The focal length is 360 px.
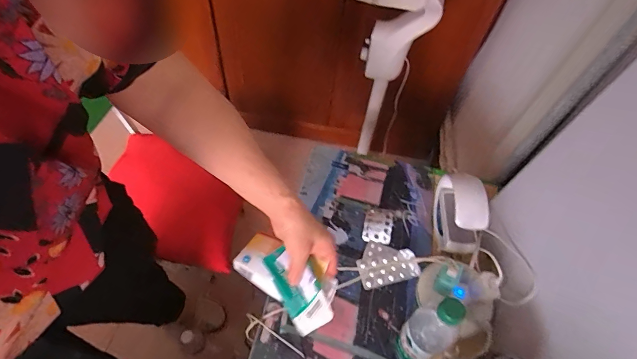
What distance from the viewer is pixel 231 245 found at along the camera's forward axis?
941 millimetres

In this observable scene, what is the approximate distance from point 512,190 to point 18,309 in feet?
2.60

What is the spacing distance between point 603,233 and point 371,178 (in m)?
0.43

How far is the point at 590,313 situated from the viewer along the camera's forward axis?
674 millimetres

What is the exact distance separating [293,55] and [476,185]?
3.272ft

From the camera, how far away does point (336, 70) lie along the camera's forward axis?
1.47 metres

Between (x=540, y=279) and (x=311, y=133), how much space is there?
1.10 metres

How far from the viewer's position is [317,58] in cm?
144.2

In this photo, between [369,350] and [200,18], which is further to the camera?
[200,18]

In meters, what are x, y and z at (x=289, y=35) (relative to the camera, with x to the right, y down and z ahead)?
(-0.119, -0.573, 1.392)

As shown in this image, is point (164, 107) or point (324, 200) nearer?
point (164, 107)

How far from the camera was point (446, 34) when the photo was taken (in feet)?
4.20

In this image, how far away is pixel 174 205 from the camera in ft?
3.07

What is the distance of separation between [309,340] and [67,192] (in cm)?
52.4

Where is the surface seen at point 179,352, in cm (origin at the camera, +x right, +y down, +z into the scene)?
(-42.1, 51.9, 108.9)

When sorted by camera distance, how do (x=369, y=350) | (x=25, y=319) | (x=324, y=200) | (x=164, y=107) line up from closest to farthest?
(x=25, y=319), (x=164, y=107), (x=369, y=350), (x=324, y=200)

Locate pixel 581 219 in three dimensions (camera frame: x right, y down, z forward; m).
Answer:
(0.480, 0.072, 0.687)

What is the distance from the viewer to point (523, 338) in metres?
0.58

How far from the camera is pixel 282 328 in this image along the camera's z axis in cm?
65.6

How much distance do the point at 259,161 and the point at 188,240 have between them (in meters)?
0.58

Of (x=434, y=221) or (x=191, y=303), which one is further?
(x=191, y=303)

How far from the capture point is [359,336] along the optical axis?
26.25 inches

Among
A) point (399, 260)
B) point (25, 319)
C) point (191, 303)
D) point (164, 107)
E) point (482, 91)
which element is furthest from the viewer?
point (482, 91)
